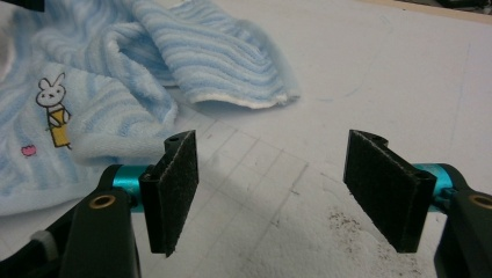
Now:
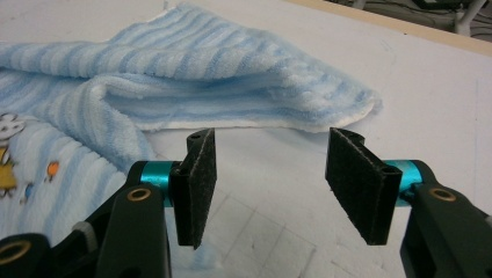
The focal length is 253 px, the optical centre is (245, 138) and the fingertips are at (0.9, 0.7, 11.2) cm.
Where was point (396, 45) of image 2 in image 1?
[394, 19]
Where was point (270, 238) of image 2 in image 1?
[271, 157]
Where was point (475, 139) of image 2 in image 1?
[460, 89]
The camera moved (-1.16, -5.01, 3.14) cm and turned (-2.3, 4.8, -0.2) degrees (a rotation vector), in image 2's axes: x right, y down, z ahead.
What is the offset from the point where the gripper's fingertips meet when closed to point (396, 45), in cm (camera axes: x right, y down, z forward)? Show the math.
Same point in image 1: (394, 19)
Lens distortion: small
With the camera's turn undone = (394, 19) rotated by (2.3, -4.8, 0.2) degrees = (370, 12)
Disparity in y = 12 - 45 = -33 px
Pixels from centre = 12 - 138 = -126 px
Depth = (focal length * move down - pixels from centre * move ahead) / disparity = (253 * (-5.01) - (-126) * 3.14) / (-33) = (-1267.53 - (-395.64)) / (-33) = -871.89 / (-33) = 26.4 cm
Right of the camera ≈ 15.8 cm
Down from the camera ≈ -9.9 cm
From the fingertips = (right, down, depth) - fingertips = (15.8, -9.9, 26.4) - (0.9, 0.7, 11.2) = (14.9, -10.6, 15.2) cm
Between the fingers? no
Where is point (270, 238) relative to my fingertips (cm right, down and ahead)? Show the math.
Same point in image 1: (271, 157)
Lens distortion: small
With the camera's turn undone = (271, 157) rotated by (2.3, -4.8, 0.2) degrees = (250, 147)
Disparity in y = 147 - 238 = -91 px
Pixels from centre = 147 - 138 = 9 px
Depth = (focal length * move down - pixels from centre * move ahead) / disparity = (253 * (-5.01) - 9 * 3.14) / (-91) = (-1267.53 - 28.26) / (-91) = -1295.79 / (-91) = 14.2 cm
Right of the camera = (x - centre x) * depth / focal length = (270 - 245) * 14.2 / 253 = 1.4 cm
Down from the camera = (y - centre y) * depth / focal length = (238 - 138) * 14.2 / 253 = 5.6 cm
From the fingertips = (right, down, depth) - fingertips = (1.4, 5.6, 14.2) - (0.9, 0.7, 11.2) = (0.5, 4.9, 3.0) cm
Between the fingers? no
